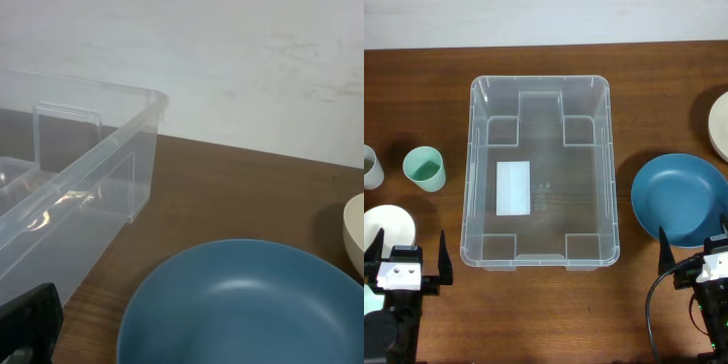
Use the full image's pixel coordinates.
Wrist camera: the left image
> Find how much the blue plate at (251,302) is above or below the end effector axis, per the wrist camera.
down 0.162 m
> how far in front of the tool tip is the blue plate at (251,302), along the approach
0.162 m
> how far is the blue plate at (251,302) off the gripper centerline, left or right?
right 0.030 m
